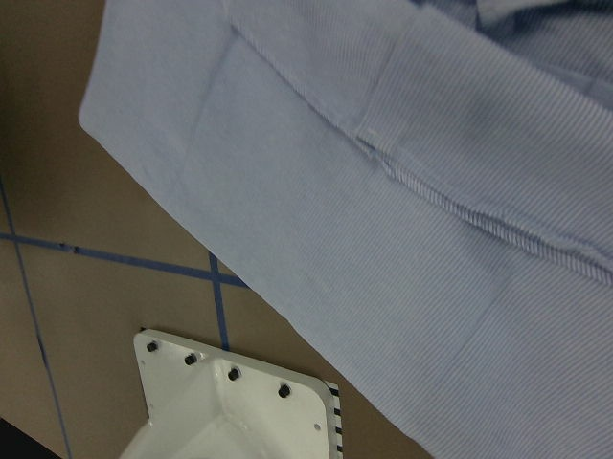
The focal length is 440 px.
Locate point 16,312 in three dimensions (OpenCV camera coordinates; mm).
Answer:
(-455, 132, 690)

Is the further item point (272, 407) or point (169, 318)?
point (169, 318)

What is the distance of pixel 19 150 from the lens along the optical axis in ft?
1.829

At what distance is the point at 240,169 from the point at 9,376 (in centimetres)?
70.6

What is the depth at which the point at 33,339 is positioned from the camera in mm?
686

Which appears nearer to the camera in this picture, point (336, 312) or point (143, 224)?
point (336, 312)

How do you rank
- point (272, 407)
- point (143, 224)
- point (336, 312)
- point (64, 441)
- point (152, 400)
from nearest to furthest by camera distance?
point (336, 312), point (272, 407), point (143, 224), point (152, 400), point (64, 441)

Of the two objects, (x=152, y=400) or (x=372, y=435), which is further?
(x=152, y=400)

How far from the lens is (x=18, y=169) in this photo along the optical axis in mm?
571

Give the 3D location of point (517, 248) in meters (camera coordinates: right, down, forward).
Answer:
(0.130, 0.012, 0.274)

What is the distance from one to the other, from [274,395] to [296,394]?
27mm

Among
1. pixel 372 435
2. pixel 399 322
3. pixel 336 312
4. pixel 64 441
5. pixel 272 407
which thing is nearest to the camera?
pixel 399 322

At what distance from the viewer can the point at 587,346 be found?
262mm

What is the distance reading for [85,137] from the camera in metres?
0.477

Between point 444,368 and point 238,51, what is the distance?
0.897 ft

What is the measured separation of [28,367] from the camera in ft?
2.374

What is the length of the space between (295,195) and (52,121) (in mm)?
340

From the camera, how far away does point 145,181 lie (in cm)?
42.5

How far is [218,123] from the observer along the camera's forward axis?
360 millimetres

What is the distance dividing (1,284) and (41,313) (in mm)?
110

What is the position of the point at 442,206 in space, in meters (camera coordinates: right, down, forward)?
(0.087, -0.014, 0.285)

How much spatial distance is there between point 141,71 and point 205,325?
250 millimetres

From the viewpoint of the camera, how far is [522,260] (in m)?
0.274
